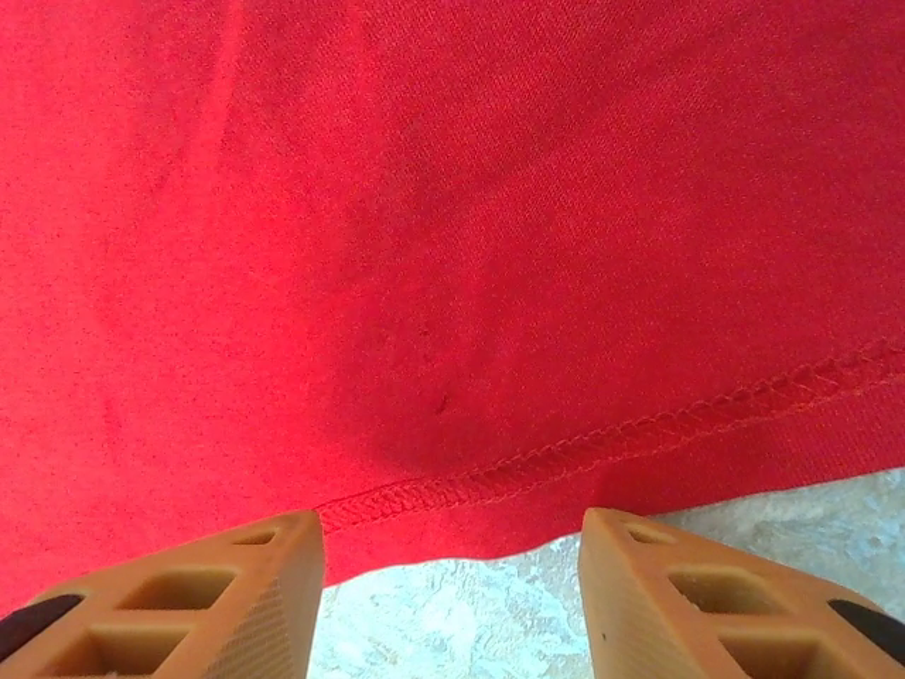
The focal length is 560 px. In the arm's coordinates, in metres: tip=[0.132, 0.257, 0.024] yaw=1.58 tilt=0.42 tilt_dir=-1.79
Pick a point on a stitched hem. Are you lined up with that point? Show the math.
Stitched hem: pixel (827, 381)
Where the gripper would land: (482, 490)
Error right in the image: about 0.051 m
Error up in the image: about 0.030 m
Image right, in the arm's axes = (cos(yaw), sin(yaw)) = (cos(1.58), sin(1.58)) = (-0.009, 1.000)
Image up, in the arm's axes = (-sin(yaw), cos(yaw)) = (-1.000, -0.009)
Move = error right * image right + error up * image up = 0.051 * (-0.009, 1.000) + 0.030 * (-1.000, -0.009) = (-0.030, 0.051) m
Goal = tip + move = (0.132, 0.257) + (-0.030, 0.051) = (0.102, 0.308) m
Distance to move = sqrt((-0.030)^2 + 0.051^2) = 0.059 m
Lined up (within 0.02 m)? 0.059 >= 0.02, so no
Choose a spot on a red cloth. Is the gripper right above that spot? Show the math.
Red cloth: pixel (444, 275)
Where the gripper would land: (482, 490)
Error right in the image: about -0.010 m
Error up in the image: about 0.040 m
Image right, in the arm's axes = (cos(yaw), sin(yaw)) = (cos(1.58), sin(1.58)) = (-0.009, 1.000)
Image up, in the arm's axes = (-sin(yaw), cos(yaw)) = (-1.000, -0.009)
Move = error right * image right + error up * image up = -0.010 * (-0.009, 1.000) + 0.040 * (-1.000, -0.009) = (-0.040, -0.010) m
Goal = tip + move = (0.132, 0.257) + (-0.040, -0.010) = (0.092, 0.247) m
Distance to move = sqrt((-0.040)^2 + (-0.010)^2) = 0.041 m
Lined up (within 0.02 m)? 0.041 >= 0.02, so no
